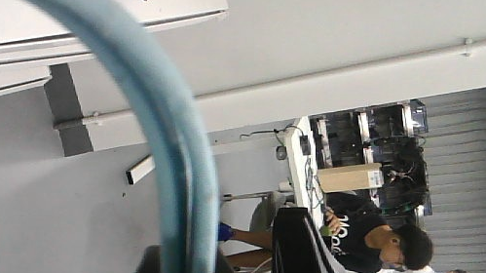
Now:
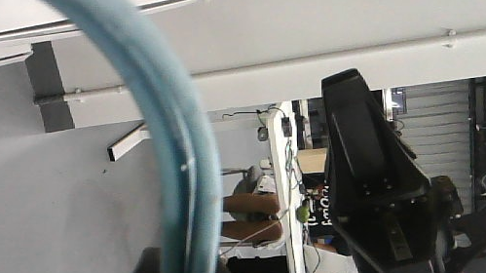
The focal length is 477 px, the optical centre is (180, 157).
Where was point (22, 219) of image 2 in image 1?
[42, 242]
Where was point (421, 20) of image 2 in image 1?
[436, 30]
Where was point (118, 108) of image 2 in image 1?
[134, 130]
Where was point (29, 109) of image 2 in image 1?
[49, 134]
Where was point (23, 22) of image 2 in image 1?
[38, 32]
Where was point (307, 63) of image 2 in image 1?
[322, 78]
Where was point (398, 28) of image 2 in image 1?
[413, 39]
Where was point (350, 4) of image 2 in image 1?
[362, 17]
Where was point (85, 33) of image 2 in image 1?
moved
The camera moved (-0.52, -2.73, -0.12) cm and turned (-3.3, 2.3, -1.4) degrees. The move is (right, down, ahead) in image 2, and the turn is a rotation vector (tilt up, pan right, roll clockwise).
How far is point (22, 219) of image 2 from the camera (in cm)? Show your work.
Match in image 1: (42, 242)
Lens distortion: small
Without the rotation = (42, 242) rotated by (3.3, -2.3, 1.4) degrees = (21, 211)
Parallax in y = 211 - 219 = -8 px, too small to triangulate
Estimated depth ≈ 156.9 cm
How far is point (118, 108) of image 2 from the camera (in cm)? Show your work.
Match in image 1: (134, 130)
Lens distortion: small
Without the rotation = (134, 130) rotated by (3.3, -2.3, 1.4) degrees = (115, 101)
Parallax in y = 101 - 108 = -7 px, too small to triangulate
Estimated depth ≈ 159.9 cm
